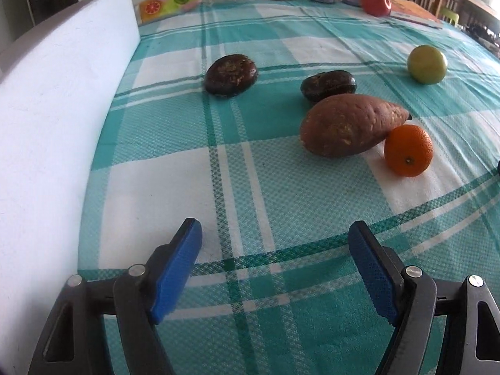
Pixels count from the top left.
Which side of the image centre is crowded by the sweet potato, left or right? Right.
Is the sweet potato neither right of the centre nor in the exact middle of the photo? No.
